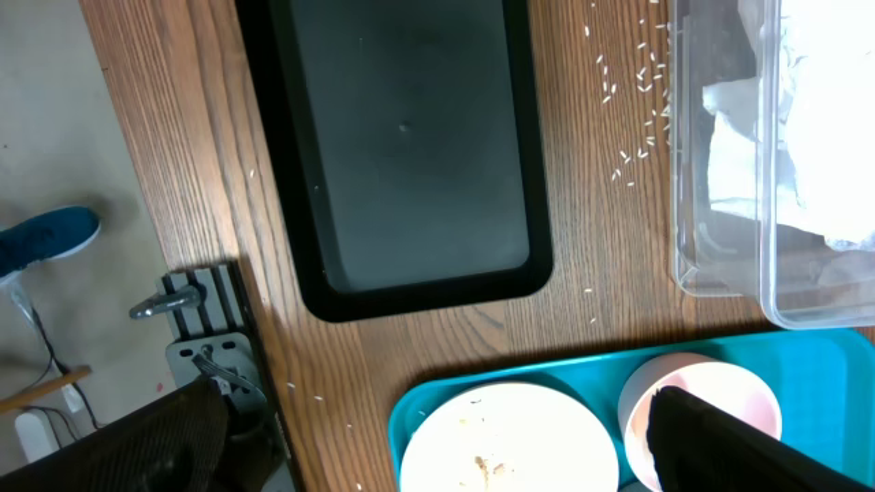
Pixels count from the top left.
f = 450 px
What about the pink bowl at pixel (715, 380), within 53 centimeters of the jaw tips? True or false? True
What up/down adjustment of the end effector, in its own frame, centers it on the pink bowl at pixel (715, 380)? Down by 17.0 centimeters
